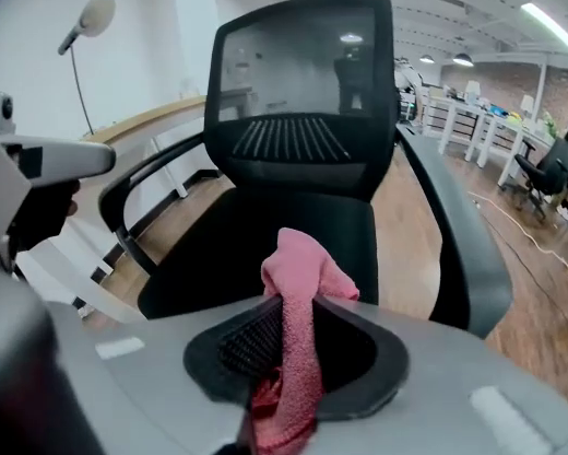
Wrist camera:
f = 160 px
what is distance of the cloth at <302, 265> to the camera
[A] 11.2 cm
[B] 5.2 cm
A
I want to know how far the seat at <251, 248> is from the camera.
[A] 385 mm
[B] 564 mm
A
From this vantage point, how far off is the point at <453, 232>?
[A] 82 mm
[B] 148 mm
A
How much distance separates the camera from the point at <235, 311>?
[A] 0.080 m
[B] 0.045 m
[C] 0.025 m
A
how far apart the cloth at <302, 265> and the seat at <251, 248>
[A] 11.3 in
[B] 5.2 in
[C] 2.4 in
A
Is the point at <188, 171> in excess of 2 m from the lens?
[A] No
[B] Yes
A
